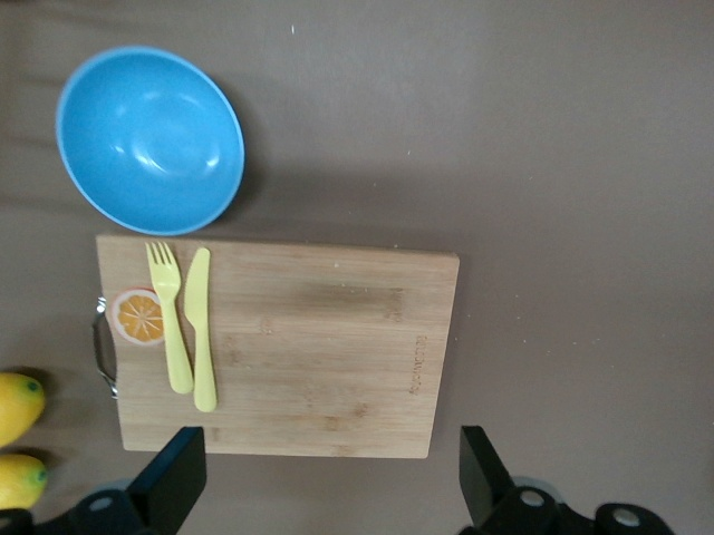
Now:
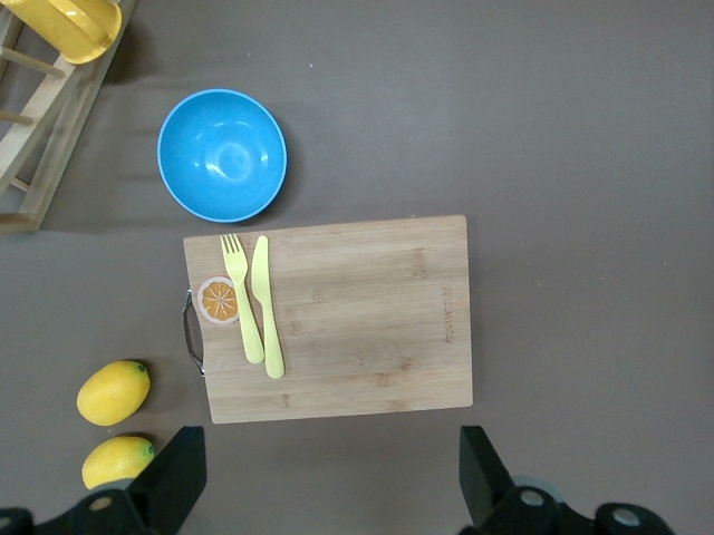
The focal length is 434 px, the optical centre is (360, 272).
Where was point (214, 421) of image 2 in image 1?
[126, 448]
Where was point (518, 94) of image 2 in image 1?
[552, 117]
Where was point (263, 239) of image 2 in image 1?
[204, 251]
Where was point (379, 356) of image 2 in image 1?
[331, 399]
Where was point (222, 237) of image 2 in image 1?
[148, 244]
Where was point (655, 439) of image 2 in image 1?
[604, 501]
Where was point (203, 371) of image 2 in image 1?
[115, 392]
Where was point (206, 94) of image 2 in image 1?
[135, 54]
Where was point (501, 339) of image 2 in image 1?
[471, 393]
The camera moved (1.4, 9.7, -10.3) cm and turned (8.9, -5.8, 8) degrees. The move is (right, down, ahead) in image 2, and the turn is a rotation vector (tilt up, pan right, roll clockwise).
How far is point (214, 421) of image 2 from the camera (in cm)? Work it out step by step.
In image 1: (126, 448)
Lens distortion: small
With the camera's turn undone = (126, 448) rotated by (-8.9, 5.8, -8) degrees = (195, 552)
Disparity in y = 552 − 421 = 131 px
Pixels from centre = 552 − 272 = 280 px
Depth = (focal length × move down − pixels from centre × move ahead) ÷ disparity = (434 × 9.7 − 280 × (-10.3)) ÷ 131 = (4209.8 − (-2884)) ÷ 131 = 7093.8 ÷ 131 = 54.2 cm
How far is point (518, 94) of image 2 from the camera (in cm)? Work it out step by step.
In image 1: (552, 117)
Lens distortion: small
With the camera's turn undone = (552, 117) rotated by (-8.9, 5.8, -8) degrees = (577, 156)
Disparity in y = 156 − 94 = 62 px
Pixels from centre = 156 − 272 = -116 px
Depth = (focal length × move down − pixels from centre × move ahead) ÷ disparity = (434 × 9.7 − (-116) × (-10.3)) ÷ 62 = (4209.8 − 1194.8) ÷ 62 = 3015 ÷ 62 = 48.6 cm
